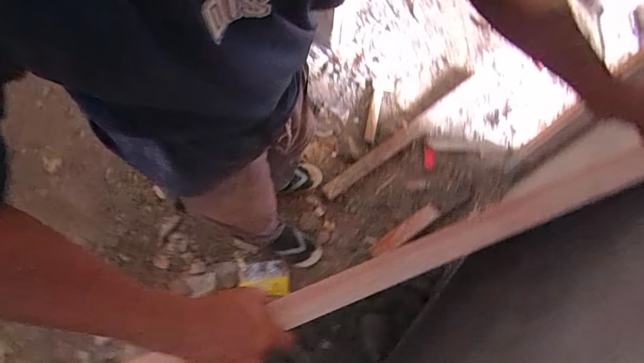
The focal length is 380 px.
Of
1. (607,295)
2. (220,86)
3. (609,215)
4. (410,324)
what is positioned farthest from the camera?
(410,324)

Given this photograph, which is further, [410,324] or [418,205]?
[418,205]

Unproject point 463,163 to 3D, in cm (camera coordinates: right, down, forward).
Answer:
(49.2, -6.2, 132.1)

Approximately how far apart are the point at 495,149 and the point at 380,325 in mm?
713

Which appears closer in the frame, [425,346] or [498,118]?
[425,346]

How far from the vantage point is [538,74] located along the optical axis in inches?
54.58

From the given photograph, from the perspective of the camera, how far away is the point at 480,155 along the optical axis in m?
1.314

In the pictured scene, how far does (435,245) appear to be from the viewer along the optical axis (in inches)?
49.00

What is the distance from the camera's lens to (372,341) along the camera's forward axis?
1.208 meters

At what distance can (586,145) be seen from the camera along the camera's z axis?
3.110 ft

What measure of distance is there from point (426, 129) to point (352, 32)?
0.464m

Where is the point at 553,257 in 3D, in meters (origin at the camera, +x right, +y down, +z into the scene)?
(0.430, 0.141, 0.710)

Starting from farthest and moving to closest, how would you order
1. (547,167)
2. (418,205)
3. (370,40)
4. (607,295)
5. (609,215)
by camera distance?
(370,40), (418,205), (547,167), (609,215), (607,295)

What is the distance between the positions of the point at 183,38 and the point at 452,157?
111.5 centimetres

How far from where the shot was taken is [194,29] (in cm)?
40.5

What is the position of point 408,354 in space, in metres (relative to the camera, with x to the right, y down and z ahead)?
(0.255, 0.512, 1.129)

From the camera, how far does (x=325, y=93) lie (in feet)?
4.656

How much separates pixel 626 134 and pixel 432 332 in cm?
69.9

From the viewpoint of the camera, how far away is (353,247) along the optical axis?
50.26 inches

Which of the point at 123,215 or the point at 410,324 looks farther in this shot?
the point at 123,215

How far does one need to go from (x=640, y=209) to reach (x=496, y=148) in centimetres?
80.0

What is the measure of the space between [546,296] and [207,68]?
0.704 metres

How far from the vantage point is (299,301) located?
0.445m
